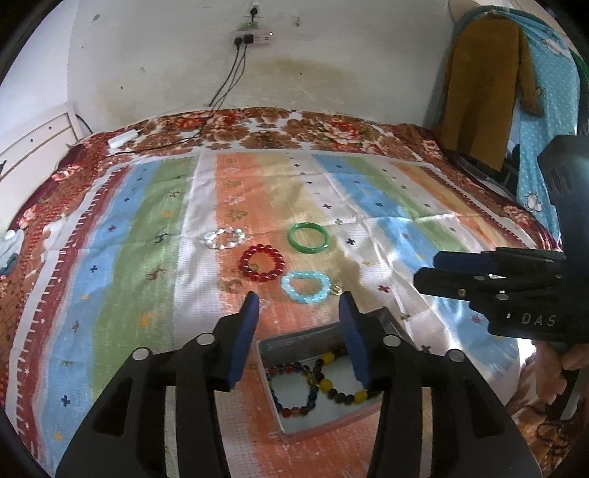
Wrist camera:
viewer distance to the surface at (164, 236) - 347 millimetres
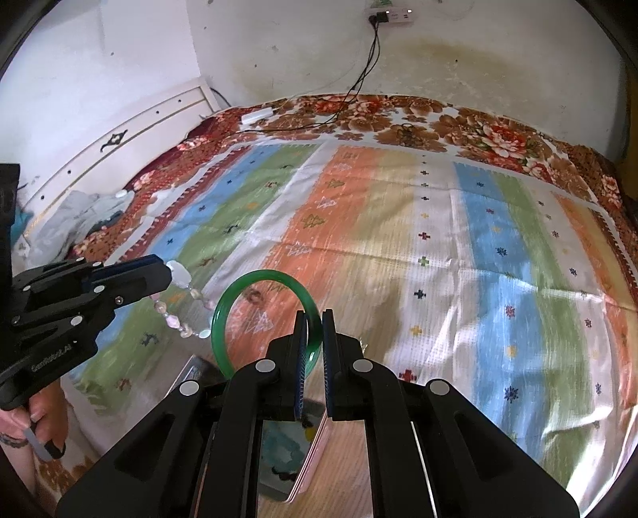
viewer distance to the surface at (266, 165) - 608 millimetres
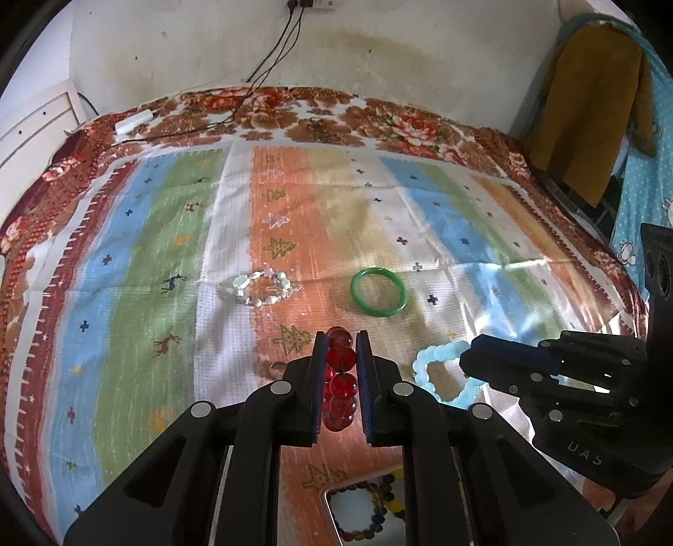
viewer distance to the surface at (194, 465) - 42 millimetres
